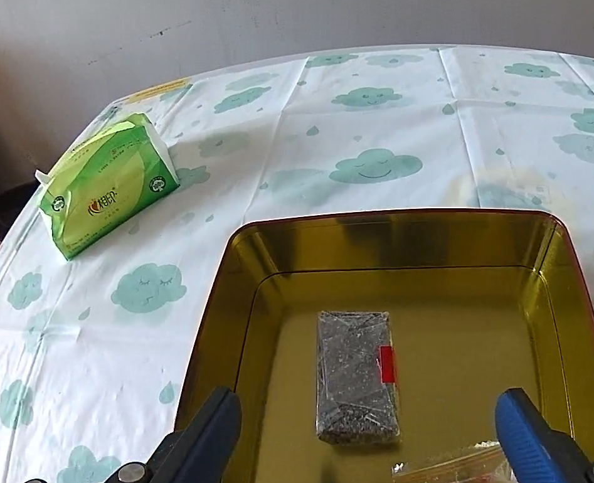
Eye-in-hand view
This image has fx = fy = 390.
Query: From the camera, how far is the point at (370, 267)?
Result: 22 centimetres.
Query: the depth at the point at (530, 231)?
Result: 17 centimetres.
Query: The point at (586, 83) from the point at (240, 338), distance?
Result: 44 centimetres.
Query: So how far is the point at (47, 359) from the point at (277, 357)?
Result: 21 centimetres.
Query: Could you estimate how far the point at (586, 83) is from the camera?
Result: 33 centimetres.
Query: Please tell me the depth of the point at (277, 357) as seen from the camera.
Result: 21 centimetres.
